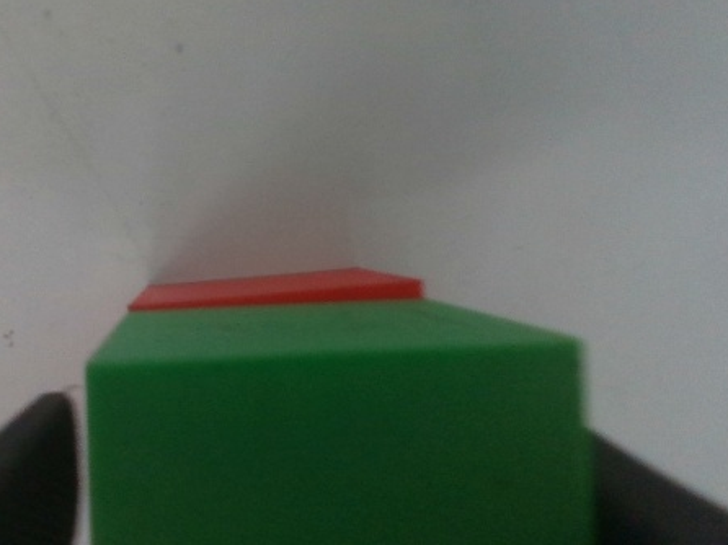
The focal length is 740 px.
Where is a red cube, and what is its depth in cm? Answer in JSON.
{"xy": [281, 291], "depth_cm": 15.3}
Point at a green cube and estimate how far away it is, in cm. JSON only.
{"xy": [338, 431], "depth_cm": 7.2}
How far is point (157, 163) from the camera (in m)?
0.168
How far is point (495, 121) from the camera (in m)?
0.172
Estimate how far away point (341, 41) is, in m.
0.170
